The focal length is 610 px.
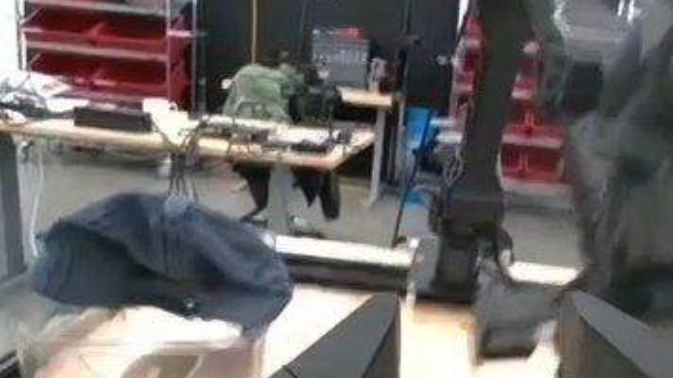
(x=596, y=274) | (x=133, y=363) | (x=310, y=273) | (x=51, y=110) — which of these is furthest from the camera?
(x=51, y=110)

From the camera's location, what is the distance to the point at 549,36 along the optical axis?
0.39 meters

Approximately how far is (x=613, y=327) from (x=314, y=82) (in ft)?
9.97

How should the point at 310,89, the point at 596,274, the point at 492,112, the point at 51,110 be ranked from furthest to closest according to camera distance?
the point at 310,89, the point at 51,110, the point at 492,112, the point at 596,274

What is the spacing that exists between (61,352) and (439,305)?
45.2cm

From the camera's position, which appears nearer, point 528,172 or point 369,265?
point 369,265

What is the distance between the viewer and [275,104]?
3.04m

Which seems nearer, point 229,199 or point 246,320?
point 246,320

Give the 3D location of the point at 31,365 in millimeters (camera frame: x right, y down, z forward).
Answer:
(-214, 126, 463)

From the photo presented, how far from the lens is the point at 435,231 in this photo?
0.76 metres

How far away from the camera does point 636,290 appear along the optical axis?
272mm

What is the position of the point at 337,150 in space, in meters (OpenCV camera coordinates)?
(0.012, -0.137, 2.239)

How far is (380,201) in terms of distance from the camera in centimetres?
428.8

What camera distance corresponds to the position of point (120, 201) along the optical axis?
50.5 centimetres

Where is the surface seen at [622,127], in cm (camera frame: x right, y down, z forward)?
(14.3, -3.1, 29.0)

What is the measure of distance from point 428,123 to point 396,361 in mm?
4533

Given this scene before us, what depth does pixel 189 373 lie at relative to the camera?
46.2 centimetres

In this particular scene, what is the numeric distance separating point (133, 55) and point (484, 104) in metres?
4.66

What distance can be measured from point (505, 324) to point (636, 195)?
3.55 inches

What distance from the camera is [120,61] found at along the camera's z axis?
494.7 cm

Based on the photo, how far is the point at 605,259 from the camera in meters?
0.29

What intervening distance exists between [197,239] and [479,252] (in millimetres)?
396

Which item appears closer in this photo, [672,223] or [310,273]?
[672,223]
